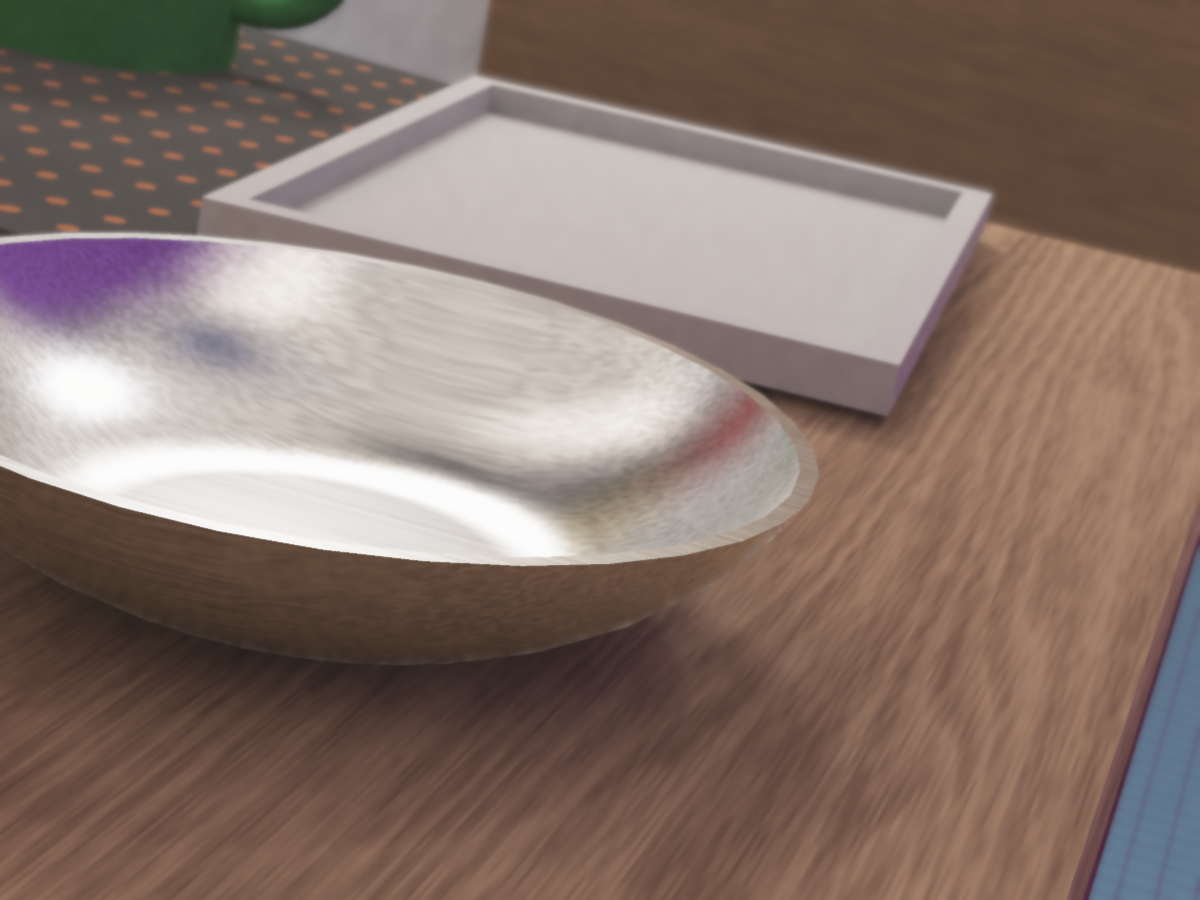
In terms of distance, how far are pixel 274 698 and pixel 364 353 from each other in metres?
0.116

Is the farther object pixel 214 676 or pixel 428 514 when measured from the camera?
pixel 428 514

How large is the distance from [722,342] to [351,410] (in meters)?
0.119

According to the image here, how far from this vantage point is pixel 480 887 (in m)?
0.328

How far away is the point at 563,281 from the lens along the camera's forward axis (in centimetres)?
56.9

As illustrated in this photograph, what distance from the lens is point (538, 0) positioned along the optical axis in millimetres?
4961

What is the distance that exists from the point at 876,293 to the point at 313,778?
33.1 cm

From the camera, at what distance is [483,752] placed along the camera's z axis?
366 millimetres

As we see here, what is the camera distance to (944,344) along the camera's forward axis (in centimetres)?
63.8

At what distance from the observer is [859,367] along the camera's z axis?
0.557 m

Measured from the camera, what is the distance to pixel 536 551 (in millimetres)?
435

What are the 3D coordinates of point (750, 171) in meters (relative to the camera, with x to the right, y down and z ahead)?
(0.044, -0.081, 0.767)

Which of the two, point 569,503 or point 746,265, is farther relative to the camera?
point 746,265

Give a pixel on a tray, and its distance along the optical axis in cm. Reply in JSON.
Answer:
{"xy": [639, 229], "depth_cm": 67.0}

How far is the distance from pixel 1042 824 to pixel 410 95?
0.468 metres

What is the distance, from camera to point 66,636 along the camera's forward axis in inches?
14.86

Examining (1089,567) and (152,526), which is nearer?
(152,526)

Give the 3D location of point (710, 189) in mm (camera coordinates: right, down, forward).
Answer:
(31, -73, 734)
